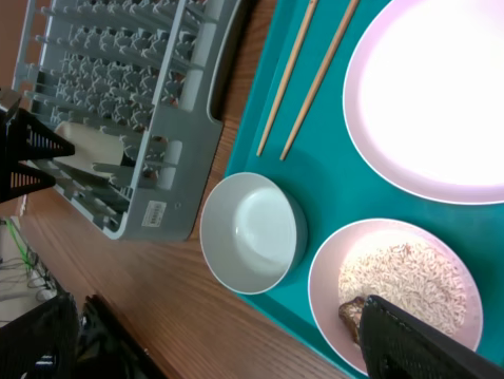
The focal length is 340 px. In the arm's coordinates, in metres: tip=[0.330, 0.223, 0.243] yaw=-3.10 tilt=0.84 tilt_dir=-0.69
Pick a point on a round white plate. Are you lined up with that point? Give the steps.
Round white plate: at (450, 94)
Going straight down, the gripper lands at: (405, 252)
Offset right in the image ≈ 0.036 m
Offset up in the image ≈ 0.125 m
Image right, in the arm's axes = (cos(yaw), sin(yaw)) = (cos(-3.10), sin(-3.10)) = (-0.999, -0.042)
Image up, in the arm's axes = (-sin(yaw), cos(yaw)) = (0.042, -0.999)
Move = offset right · image right + offset up · image up = 0.036 · (-0.999, -0.042) + 0.125 · (0.042, -0.999) = (-0.031, -0.126) m
Goal = tip + move = (0.330, 0.223) + (-0.031, -0.126) = (0.299, 0.097) m
Distance to move = √((-0.031)² + (-0.126)²) = 0.130 m
Lined up (within 0.02 m)? 0.130 ≥ 0.02, so no
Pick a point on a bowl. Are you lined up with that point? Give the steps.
Bowl: at (254, 225)
Going straight down, the gripper lands at: (405, 252)
Offset right in the image ≈ -0.154 m
Offset up in the image ≈ 0.019 m
Image right, in the arm's axes = (cos(yaw), sin(yaw)) = (cos(-3.10), sin(-3.10)) = (-0.999, -0.042)
Image up, in the arm's axes = (-sin(yaw), cos(yaw)) = (0.042, -0.999)
Move = offset right · image right + offset up · image up = -0.154 · (-0.999, -0.042) + 0.019 · (0.042, -0.999) = (0.155, -0.013) m
Goal = tip + move = (0.330, 0.223) + (0.155, -0.013) = (0.485, 0.210) m
Distance to move = √(0.155² + (-0.013)²) = 0.156 m
Lined up (within 0.02 m)? 0.156 ≥ 0.02, so no
